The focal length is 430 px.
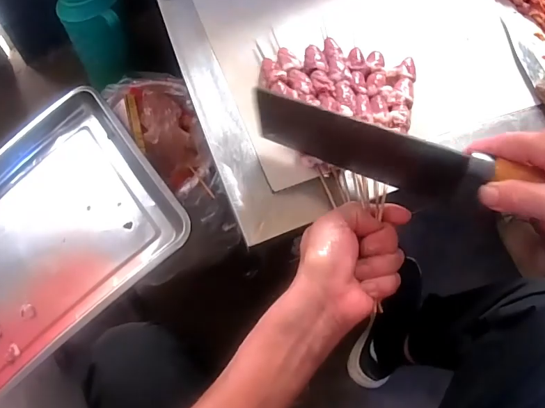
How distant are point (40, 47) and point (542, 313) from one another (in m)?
1.24

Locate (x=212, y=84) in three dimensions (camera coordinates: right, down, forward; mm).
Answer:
(-61, -120, 413)

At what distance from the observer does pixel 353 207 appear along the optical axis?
33.7 centimetres

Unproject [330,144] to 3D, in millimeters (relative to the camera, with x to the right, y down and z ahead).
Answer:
(47, -49, 350)

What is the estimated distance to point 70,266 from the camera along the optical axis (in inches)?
23.34

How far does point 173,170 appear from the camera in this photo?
0.65 meters

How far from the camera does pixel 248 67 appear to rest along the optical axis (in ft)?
1.38

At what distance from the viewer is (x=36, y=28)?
94.3 cm

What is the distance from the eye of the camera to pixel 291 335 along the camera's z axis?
295 mm

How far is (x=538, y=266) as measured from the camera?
0.80m

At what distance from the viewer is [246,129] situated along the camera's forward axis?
15.57 inches

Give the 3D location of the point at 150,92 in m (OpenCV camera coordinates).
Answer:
(-0.194, -0.177, 0.639)

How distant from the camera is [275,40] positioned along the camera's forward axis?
1.386ft
